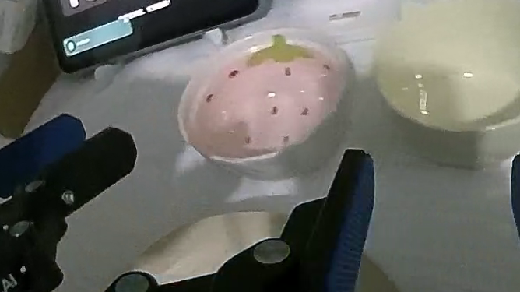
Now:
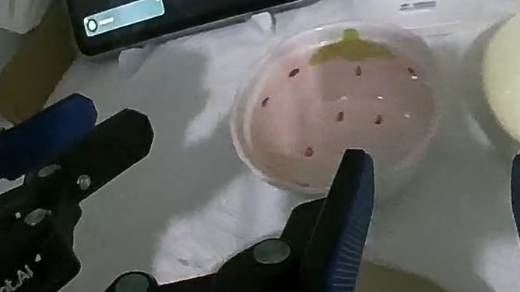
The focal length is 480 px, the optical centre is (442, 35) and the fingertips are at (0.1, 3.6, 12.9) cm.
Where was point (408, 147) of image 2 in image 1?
[330, 135]
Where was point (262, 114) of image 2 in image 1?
[206, 108]
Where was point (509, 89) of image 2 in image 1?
[411, 81]
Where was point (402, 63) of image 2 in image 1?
[320, 61]
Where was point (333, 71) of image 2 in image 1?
[266, 72]
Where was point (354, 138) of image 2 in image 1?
[285, 128]
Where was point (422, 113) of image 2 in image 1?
[340, 104]
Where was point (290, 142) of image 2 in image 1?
[231, 133]
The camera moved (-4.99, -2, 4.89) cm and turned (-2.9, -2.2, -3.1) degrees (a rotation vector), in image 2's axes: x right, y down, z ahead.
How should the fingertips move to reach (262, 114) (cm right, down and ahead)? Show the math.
Same point in image 1: (206, 108)
Lens distortion: significant, but it mostly cancels in the depth
Without the rotation = (206, 108) rotated by (2.9, 2.2, 3.1) degrees = (227, 70)
Parallax in y = 70 − 114 = -44 px
Pixels from centre = 70 − 35 = 35 px
Depth = (focal length × move down − pixels from centre × move ahead) / parallax = (480 × (-2) − 35 × 4.89) / (-44) = (-960 − 171.15) / (-44) = -1131.15 / (-44) = 25.7 cm
Right of the camera ≈ -10.2 cm
Down from the camera ≈ 4.5 cm
Offset = (right, down, depth) − fingertips = (-10.2, 4.5, 25.7) − (0.1, 3.6, 12.9) = (-10.3, 0.9, 12.8) cm
Would the fingertips close on that exact spot? no
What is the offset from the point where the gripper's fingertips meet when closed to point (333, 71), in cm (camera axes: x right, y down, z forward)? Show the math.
Same point in image 1: (266, 72)
Lens distortion: too large to triangulate
Depth by eye ≈ 30.0 cm
Right of the camera = (x − centre x) × depth / focal length = (333 − 442) × 30.0 / 480 = -6.8 cm
Down from the camera = (y − centre y) × depth / focal length = (71 − 35) × 30.0 / 480 = 2.2 cm
Offset = (right, down, depth) − fingertips = (-6.8, 2.2, 30.0) − (0.1, 3.6, 12.9) = (-6.9, -1.4, 17.1) cm
Would the fingertips close on that exact spot? no
